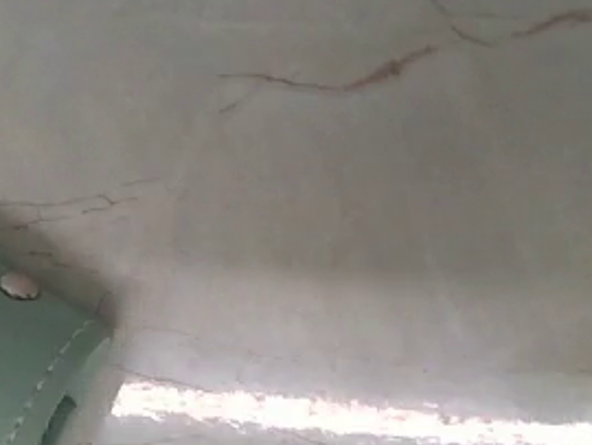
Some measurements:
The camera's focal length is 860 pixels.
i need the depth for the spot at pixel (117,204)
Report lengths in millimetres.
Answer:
About 133 millimetres from the camera.
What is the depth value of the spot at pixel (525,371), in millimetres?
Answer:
Close to 125 millimetres.
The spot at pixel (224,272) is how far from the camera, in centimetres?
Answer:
I'd estimate 13.2 centimetres.
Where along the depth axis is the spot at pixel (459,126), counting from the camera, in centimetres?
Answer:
The camera is 11.9 centimetres from the spot at pixel (459,126).
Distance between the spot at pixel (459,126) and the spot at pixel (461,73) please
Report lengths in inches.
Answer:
The distance is about 0.3 inches.
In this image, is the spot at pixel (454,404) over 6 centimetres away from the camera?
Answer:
Yep
